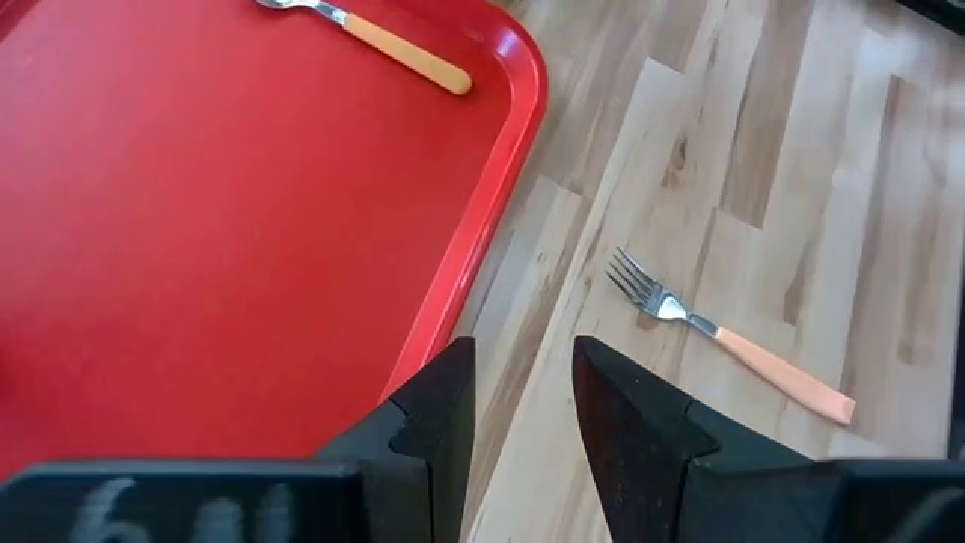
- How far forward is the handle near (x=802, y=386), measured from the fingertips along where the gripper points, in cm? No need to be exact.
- approximately 20 cm
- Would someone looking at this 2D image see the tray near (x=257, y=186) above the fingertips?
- yes
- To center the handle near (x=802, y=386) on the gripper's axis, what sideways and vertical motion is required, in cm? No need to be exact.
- right 22 cm, down 14 cm
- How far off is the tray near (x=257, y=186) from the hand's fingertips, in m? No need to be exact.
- approximately 0.26 m
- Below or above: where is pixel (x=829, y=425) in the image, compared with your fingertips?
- below
